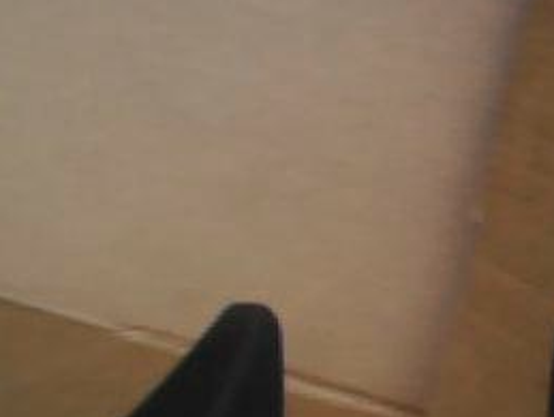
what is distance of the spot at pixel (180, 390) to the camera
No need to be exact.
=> 100mm
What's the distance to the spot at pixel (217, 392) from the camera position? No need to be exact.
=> 99mm
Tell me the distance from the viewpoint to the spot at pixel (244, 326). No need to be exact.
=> 113mm
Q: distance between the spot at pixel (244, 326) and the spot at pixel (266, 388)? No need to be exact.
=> 7mm
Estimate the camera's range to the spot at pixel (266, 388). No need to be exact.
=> 111mm
